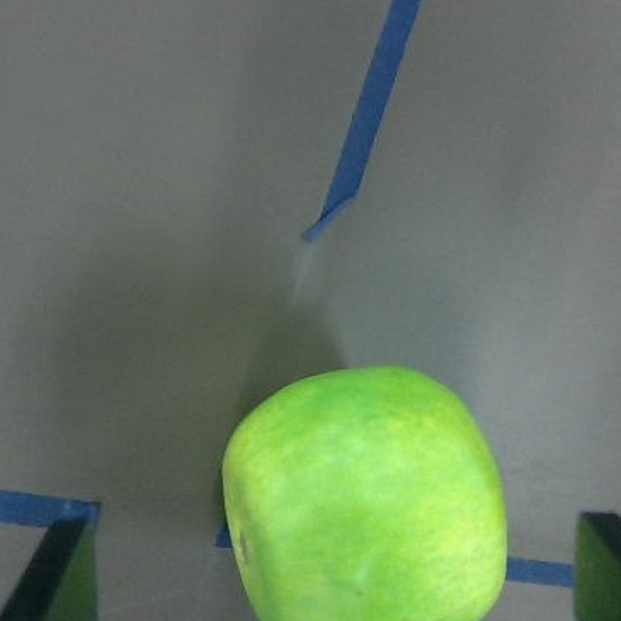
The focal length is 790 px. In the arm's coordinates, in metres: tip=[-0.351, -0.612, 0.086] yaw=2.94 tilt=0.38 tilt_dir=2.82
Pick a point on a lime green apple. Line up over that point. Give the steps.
Lime green apple: pixel (363, 484)
Where the gripper would land: (199, 392)
Offset right in the picture: about 0.024 m
Offset up in the picture: about -0.008 m
Picture right, in the arm's axes = (cos(yaw), sin(yaw)) = (cos(2.94), sin(2.94)) = (-0.980, 0.200)
Picture up, in the arm's axes = (-sin(yaw), cos(yaw)) = (-0.200, -0.980)
Move = offset right * picture right + offset up * picture up = 0.024 * (-0.980, 0.200) + (-0.008) * (-0.200, -0.980) = (-0.022, 0.013) m
New position = tip + move = (-0.351, -0.612) + (-0.022, 0.013) = (-0.373, -0.599) m
Length of the move = sqrt((-0.022)^2 + 0.013^2) = 0.026 m
Lined up to begin with (within 0.02 m)? 0.026 >= 0.02, so no
